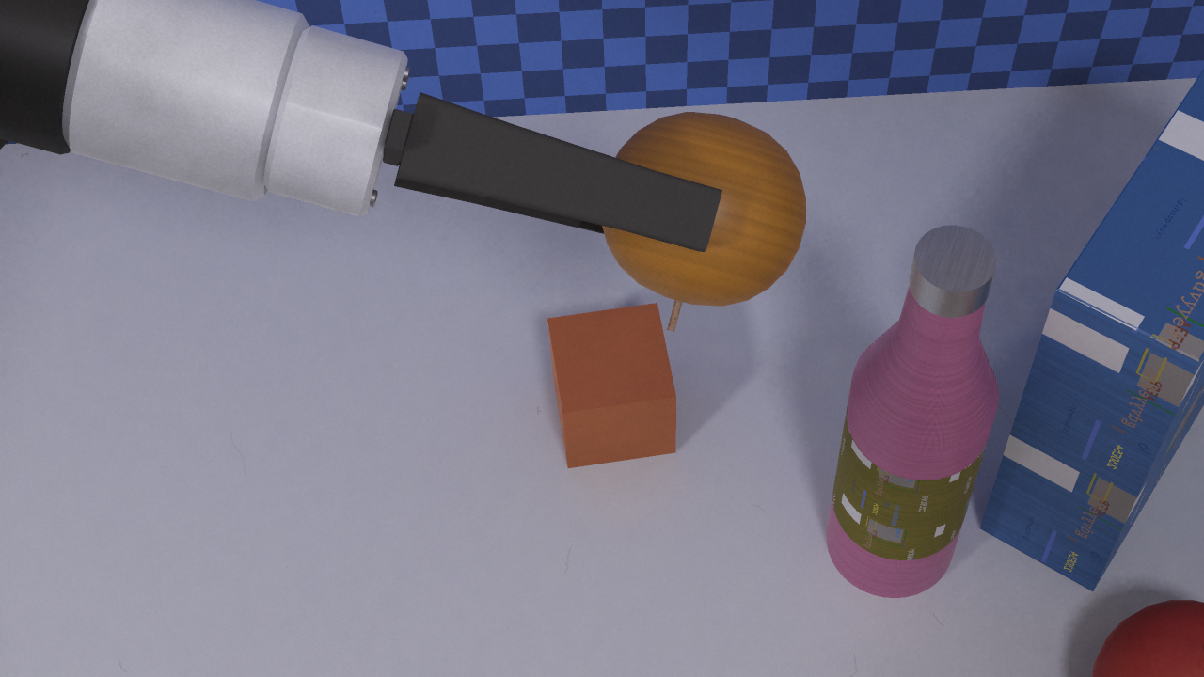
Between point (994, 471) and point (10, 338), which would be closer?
point (994, 471)

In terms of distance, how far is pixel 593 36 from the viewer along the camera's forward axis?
964 millimetres

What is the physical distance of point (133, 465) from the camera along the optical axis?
903 mm

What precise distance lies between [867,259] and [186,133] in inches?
18.98

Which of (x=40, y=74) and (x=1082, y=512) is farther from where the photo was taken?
(x=1082, y=512)

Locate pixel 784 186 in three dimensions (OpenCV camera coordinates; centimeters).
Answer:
(5.7, -4.8, 57.8)

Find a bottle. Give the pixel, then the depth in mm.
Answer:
(917, 424), 729 mm

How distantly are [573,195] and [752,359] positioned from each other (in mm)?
393

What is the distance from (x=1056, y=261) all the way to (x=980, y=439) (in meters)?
0.24

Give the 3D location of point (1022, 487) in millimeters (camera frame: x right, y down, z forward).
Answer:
(188, 67, 821)

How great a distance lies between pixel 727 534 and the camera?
0.87 m

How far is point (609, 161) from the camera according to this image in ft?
1.80

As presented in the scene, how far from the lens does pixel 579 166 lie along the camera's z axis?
0.55 metres

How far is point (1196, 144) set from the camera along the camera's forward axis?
0.74m

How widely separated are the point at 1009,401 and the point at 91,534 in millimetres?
451

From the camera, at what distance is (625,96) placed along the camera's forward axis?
1.01 m

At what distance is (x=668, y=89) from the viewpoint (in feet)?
3.29

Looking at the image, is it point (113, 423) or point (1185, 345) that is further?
point (113, 423)
